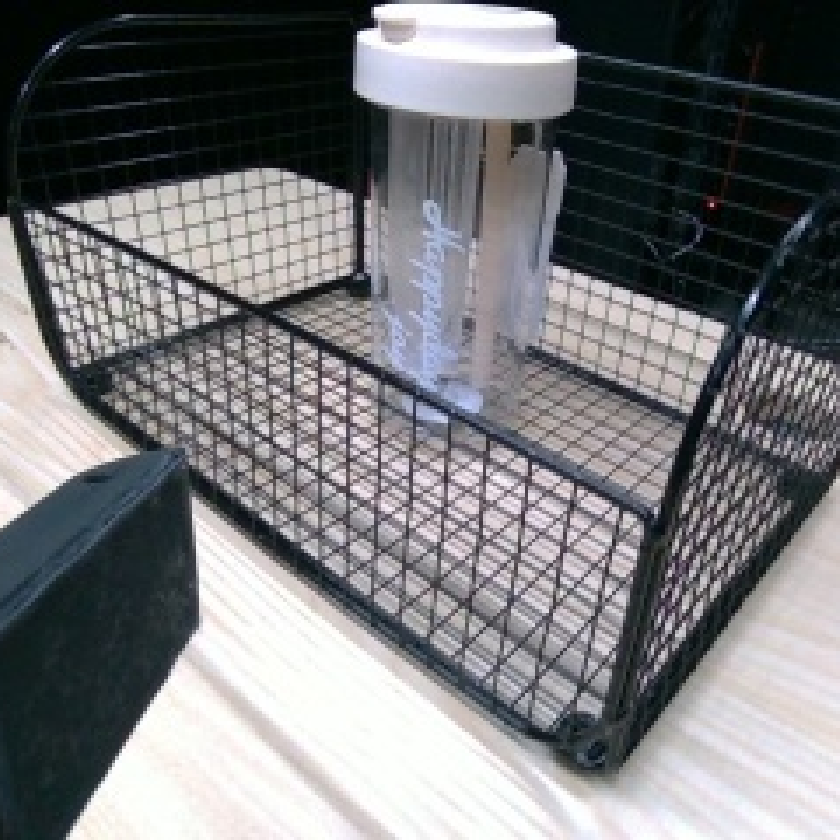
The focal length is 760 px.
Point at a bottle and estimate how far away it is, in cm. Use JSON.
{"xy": [463, 68], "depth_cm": 25.7}
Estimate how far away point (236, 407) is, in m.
0.38
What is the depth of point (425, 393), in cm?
20.3
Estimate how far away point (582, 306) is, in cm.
50.9
